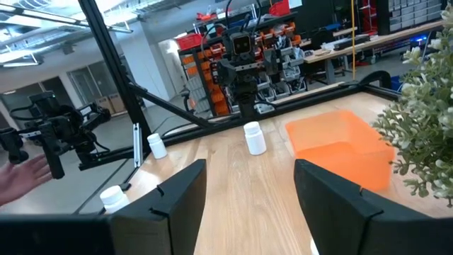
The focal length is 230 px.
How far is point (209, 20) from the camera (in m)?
3.226
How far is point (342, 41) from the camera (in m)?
2.163
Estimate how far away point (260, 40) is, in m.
2.044
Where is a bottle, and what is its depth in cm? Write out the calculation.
Pixel: (253, 133)
Opposite edges: (250, 123), (259, 153)
Apparent size = √((259 − 250)² + (153 − 123)²) = 31 px
True size ≈ 7.2 cm
Distance from the camera = focal length × true size / apparent size = 230 × 7.2 / 31 = 53.4 cm
